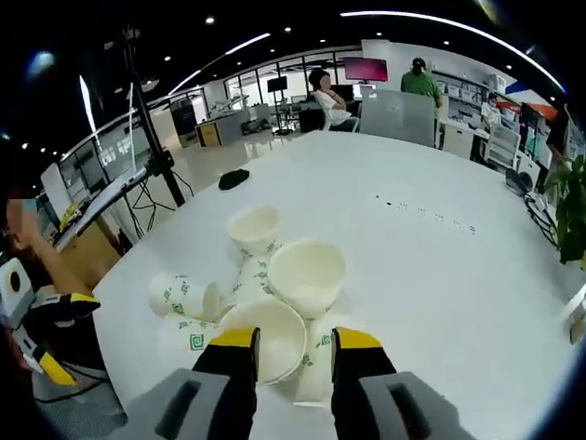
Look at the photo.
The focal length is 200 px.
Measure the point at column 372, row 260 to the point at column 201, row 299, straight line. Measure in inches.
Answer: That's roughly 9.4 inches.
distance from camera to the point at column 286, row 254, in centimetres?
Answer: Roughly 19.3 centimetres.
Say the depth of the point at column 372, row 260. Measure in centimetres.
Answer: About 26.9 centimetres from the camera.
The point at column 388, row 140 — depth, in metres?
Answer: Looks like 0.750 metres.
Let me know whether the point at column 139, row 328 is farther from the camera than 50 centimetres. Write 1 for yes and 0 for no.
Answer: 0
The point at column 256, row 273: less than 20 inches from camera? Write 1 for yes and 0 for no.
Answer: 1
